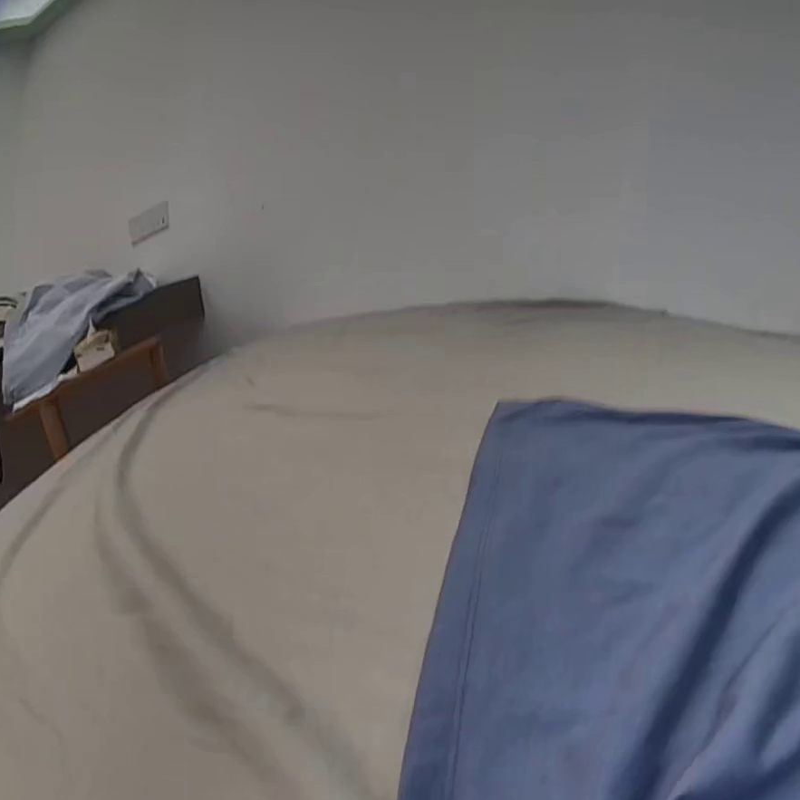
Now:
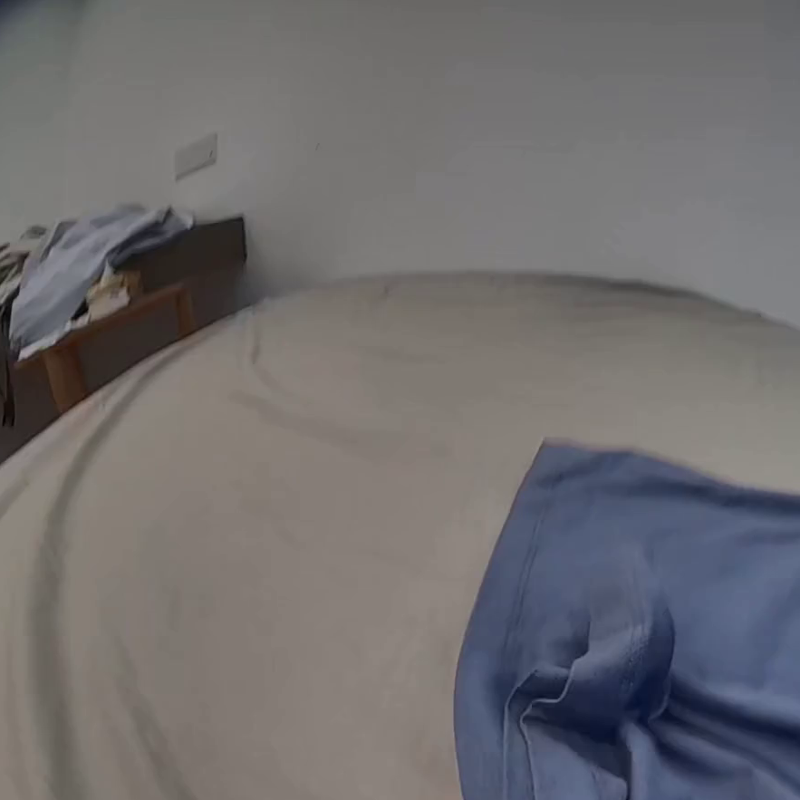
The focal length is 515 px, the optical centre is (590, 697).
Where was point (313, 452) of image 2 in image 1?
[334, 426]
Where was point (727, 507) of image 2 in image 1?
[633, 424]
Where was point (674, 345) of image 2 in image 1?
[591, 341]
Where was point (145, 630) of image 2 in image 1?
[237, 521]
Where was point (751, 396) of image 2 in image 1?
[654, 367]
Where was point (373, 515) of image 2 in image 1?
[393, 449]
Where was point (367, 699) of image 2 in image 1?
[414, 521]
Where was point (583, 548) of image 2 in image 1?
[537, 448]
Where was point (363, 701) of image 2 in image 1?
[411, 522]
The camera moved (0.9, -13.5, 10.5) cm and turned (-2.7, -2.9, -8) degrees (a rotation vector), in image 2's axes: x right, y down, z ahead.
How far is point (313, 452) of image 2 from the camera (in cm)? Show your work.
Same point in image 1: (334, 426)
Lens distortion: too large to triangulate
Depth ≈ 29.9 cm
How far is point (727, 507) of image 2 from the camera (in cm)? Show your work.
Same point in image 1: (633, 424)
Lens distortion: too large to triangulate
Depth ≈ 29.0 cm
